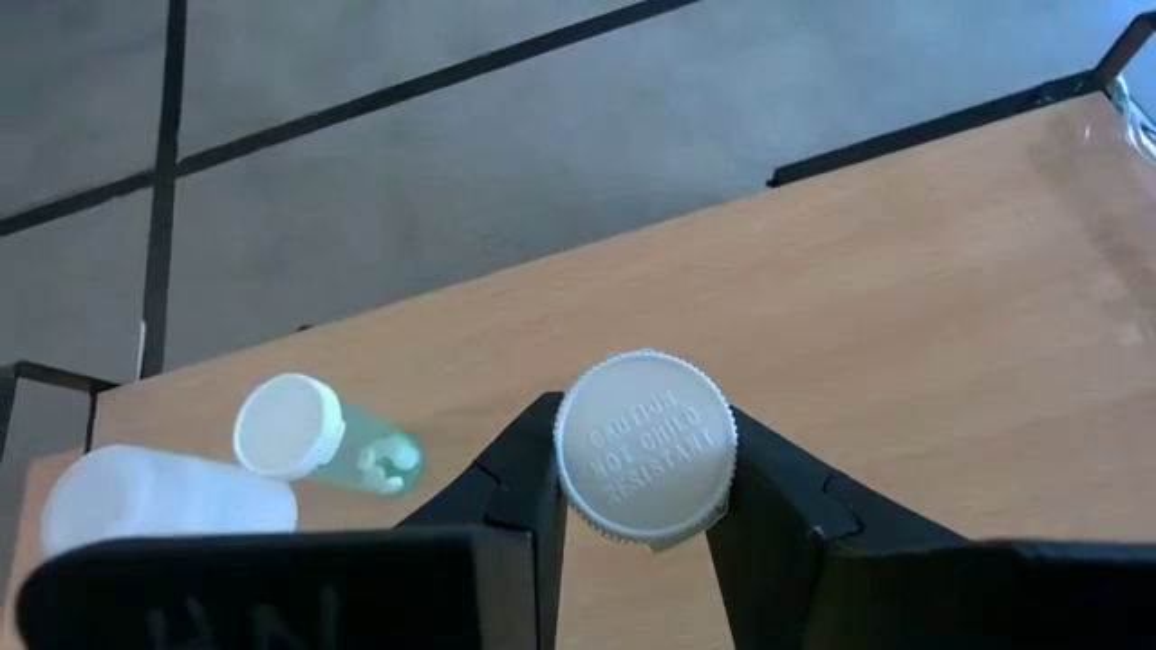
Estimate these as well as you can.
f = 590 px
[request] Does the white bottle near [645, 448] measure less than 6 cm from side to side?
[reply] Yep
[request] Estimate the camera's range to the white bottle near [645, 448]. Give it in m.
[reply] Close to 0.084 m.
